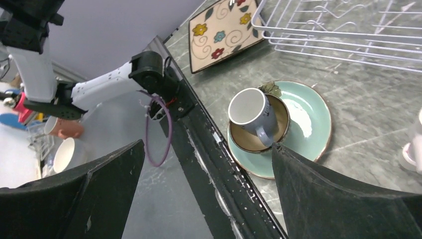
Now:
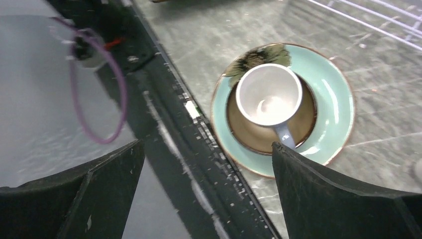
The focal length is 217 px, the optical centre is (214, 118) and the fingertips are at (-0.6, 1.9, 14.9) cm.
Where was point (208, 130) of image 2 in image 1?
[227, 150]
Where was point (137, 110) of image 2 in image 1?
[181, 142]
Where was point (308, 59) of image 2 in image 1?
[292, 88]
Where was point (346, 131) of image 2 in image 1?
[327, 134]
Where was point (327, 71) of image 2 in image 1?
[307, 94]
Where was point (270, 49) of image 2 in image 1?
[265, 86]
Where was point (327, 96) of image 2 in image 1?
[310, 112]
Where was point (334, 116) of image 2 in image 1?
[317, 125]
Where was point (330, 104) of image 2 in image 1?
[314, 118]
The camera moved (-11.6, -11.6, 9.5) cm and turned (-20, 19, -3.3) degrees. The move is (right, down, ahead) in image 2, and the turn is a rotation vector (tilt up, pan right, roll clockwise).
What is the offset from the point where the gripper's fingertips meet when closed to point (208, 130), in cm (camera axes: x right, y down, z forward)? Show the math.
Same point in image 1: (227, 150)
Lens distortion: small
Without the rotation = (227, 150) rotated by (20, -19, 3.3) degrees = (153, 71)
Shift in y = 71 - 130 = -59 px
Pixels from centre = 71 - 118 = -47 px
Depth = (focal length * move down - pixels from centre * move ahead) / shift = (217 * (-11.6) - (-47) * 9.5) / (-59) = (-2517.2 - (-446.5)) / (-59) = -2070.7 / (-59) = 35.1 cm
Right of the camera = (x - centre x) * depth / focal length = (208 - 214) * 35.1 / 217 = -1.0 cm
Down from the camera = (y - centre y) * depth / focal length = (130 - 118) * 35.1 / 217 = 1.9 cm
From the fingertips = (right, down, depth) - fingertips = (-1.0, 1.9, 35.1) - (-0.6, 1.9, 14.9) = (-0.4, 0.0, 20.2) cm
Between the fingers? no
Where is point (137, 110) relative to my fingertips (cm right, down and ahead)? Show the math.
Same point in image 1: (181, 142)
Lens distortion: small
Without the rotation = (181, 142) rotated by (20, -19, 3.3) degrees = (98, 58)
Shift in y = 58 - 110 = -52 px
Pixels from centre = 58 - 118 = -60 px
Depth = (focal length * move down - pixels from centre * move ahead) / shift = (217 * (-11.6) - (-60) * 9.5) / (-52) = (-2517.2 - (-570)) / (-52) = -1947.2 / (-52) = 37.4 cm
Right of the camera ~ -13.5 cm
Down from the camera ~ -1.4 cm
From the fingertips = (right, down, depth) - fingertips = (-13.5, -1.4, 37.4) - (-0.6, 1.9, 14.9) = (-12.9, -3.3, 22.5) cm
Between the fingers? no
